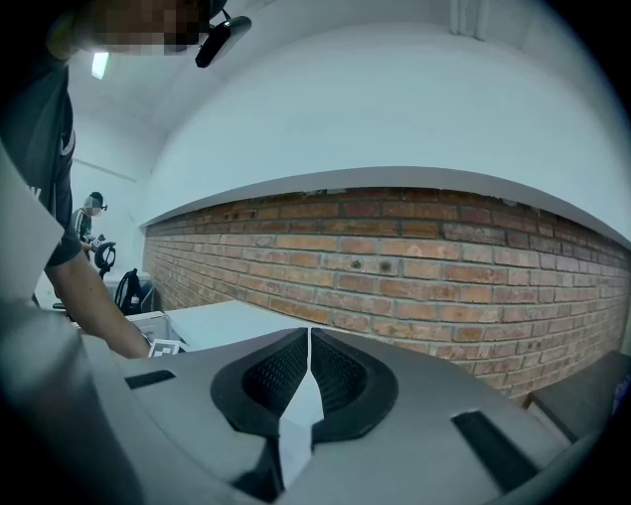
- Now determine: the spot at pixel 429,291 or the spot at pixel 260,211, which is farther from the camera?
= spot at pixel 260,211
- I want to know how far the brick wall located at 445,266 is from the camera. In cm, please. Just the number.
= 35.6
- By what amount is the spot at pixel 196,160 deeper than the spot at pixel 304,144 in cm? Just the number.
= 28.7
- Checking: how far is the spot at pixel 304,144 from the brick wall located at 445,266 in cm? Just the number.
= 55.6
